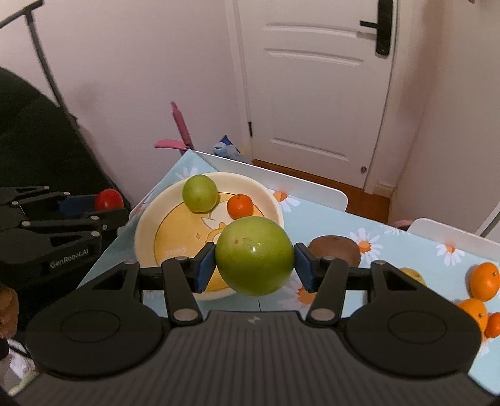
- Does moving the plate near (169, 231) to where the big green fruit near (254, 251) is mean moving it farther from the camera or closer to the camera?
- closer
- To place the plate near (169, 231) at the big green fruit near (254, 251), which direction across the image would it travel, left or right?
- right
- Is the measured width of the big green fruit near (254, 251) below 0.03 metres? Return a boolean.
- false
